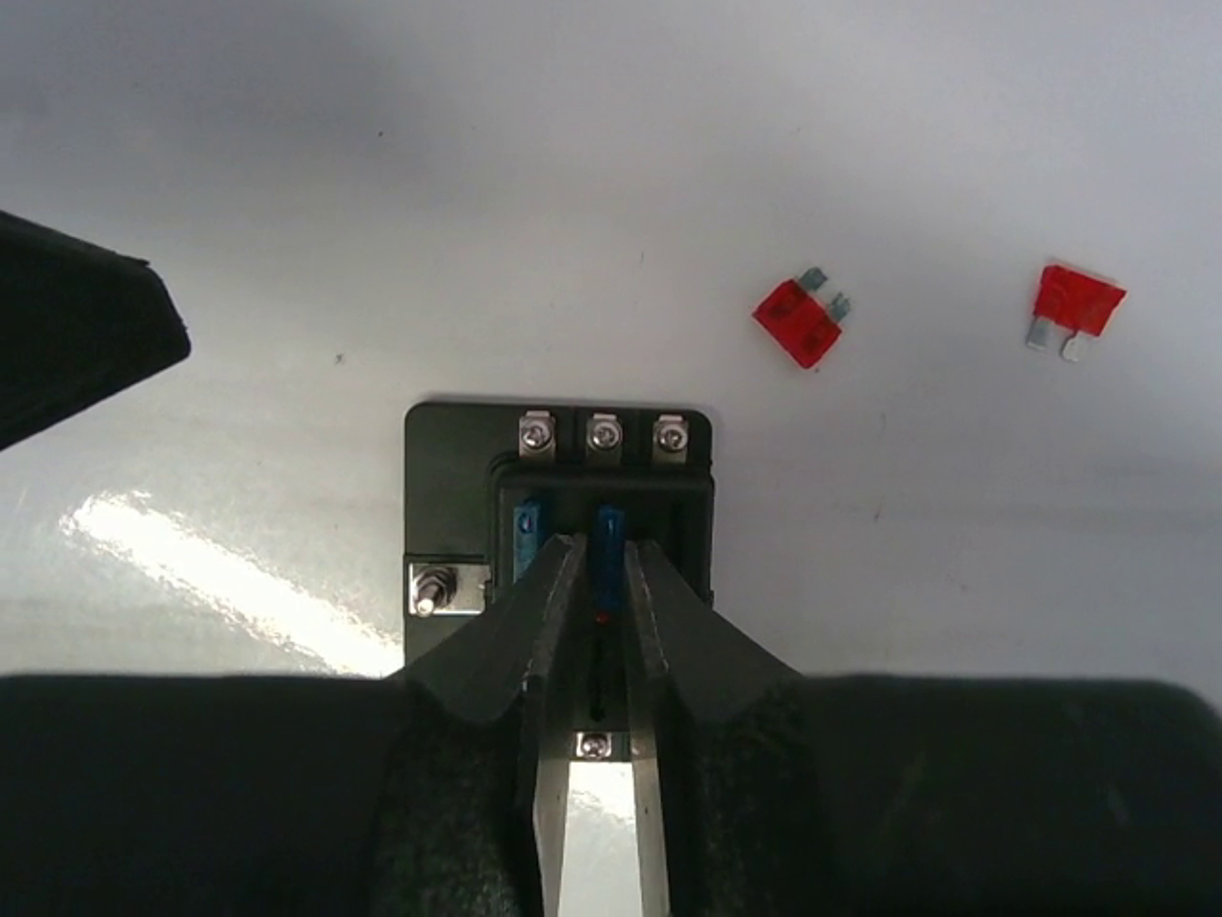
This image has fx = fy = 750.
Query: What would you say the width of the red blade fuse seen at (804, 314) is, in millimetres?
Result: approx. 18 millimetres
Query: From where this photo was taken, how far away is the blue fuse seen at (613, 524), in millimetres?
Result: approx. 158 millimetres
